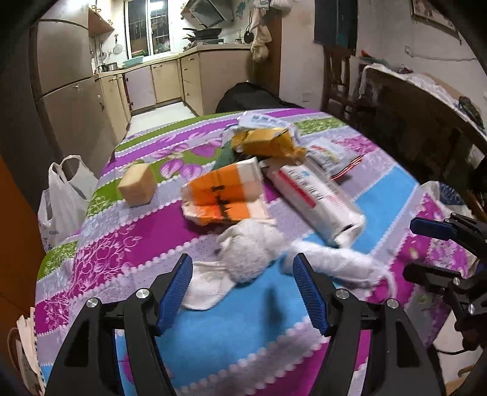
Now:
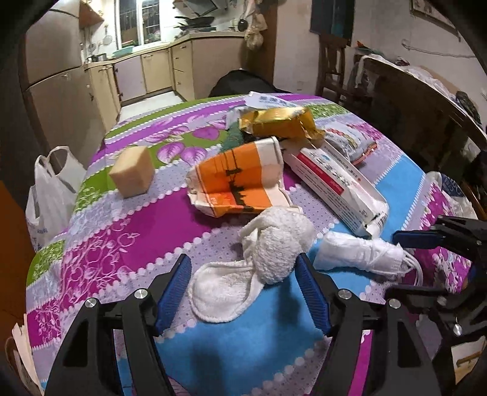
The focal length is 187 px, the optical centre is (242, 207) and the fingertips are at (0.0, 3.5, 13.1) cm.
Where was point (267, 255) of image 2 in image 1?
[233, 258]
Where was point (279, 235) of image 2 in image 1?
[244, 243]
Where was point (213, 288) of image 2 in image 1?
[195, 282]
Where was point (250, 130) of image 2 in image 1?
[240, 148]
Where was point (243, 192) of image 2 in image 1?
[227, 205]
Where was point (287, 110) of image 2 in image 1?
[270, 131]
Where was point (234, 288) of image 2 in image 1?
[210, 283]
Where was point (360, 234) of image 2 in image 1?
[331, 243]
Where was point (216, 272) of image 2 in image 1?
[198, 270]
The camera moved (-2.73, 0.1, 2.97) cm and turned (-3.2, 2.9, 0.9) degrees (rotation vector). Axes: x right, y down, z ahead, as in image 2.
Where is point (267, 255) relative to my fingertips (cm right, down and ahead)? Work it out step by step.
Match in image 1: (233, 258)
Lens distortion: small
Corrected for the turn = (233, 258) rotated by (3.2, -2.9, -0.9) degrees = (224, 247)
Shift in x = 224 − 267 = -43 px
Pixels from centre = 224 − 242 = -18 px
Depth = (focal length × move right − pixels from centre × move ahead) ÷ shift = (187 × (-2.73) − (-18) × 2.97) ÷ (-43) = (-510.51 − (-53.46)) ÷ (-43) = -457.05 ÷ (-43) = 10.6 cm
Right of the camera = (x − centre x) × depth ÷ focal length = (267 − 242) × 10.6 ÷ 187 = 1.4 cm
Down from the camera = (y − centre y) × depth ÷ focal length = (255 − 207) × 10.6 ÷ 187 = 2.7 cm
From the fingertips = (right, down, depth) − fingertips = (1.4, 2.7, 10.6) − (0.0, 3.5, 13.1) = (1.4, -0.8, -2.5) cm
Between the fingers? maybe
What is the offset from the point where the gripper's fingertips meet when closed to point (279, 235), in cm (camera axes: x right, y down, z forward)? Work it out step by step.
Match in image 1: (244, 243)
Lens distortion: small
Corrected for the turn = (244, 243) rotated by (3.2, -2.9, -0.9) degrees = (235, 232)
Shift in x = 235 − 279 = -44 px
Pixels from centre = 235 − 242 = -7 px
Depth = (focal length × move right − pixels from centre × move ahead) ÷ shift = (187 × (-2.73) − (-7) × 2.97) ÷ (-44) = (-510.51 − (-20.79)) ÷ (-44) = -489.72 ÷ (-44) = 11.1 cm
Right of the camera = (x − centre x) × depth ÷ focal length = (279 − 242) × 11.1 ÷ 187 = 2.2 cm
Down from the camera = (y − centre y) × depth ÷ focal length = (235 − 207) × 11.1 ÷ 187 = 1.7 cm
From the fingertips = (right, down, depth) − fingertips = (2.2, 1.7, 11.1) − (0.0, 3.5, 13.1) = (2.2, -1.8, -2.0) cm
Between the fingers? no
